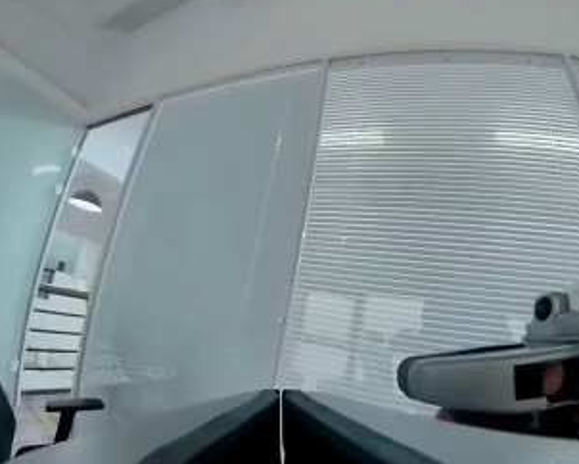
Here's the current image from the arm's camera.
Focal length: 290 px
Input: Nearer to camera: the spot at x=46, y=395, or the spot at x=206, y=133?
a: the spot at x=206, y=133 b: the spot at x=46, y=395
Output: a: the spot at x=206, y=133
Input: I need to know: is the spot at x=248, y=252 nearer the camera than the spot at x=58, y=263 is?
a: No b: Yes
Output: b: Yes
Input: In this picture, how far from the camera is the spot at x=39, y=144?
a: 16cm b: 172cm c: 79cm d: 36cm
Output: b: 172cm
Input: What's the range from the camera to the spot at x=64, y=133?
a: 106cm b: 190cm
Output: b: 190cm
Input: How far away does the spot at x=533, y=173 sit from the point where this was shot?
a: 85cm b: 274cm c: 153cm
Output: a: 85cm
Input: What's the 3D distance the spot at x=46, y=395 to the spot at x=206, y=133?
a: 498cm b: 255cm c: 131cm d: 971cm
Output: b: 255cm
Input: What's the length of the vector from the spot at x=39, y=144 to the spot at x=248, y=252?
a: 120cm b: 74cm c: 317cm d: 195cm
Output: d: 195cm
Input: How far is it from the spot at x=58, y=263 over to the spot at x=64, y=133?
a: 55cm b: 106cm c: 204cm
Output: b: 106cm
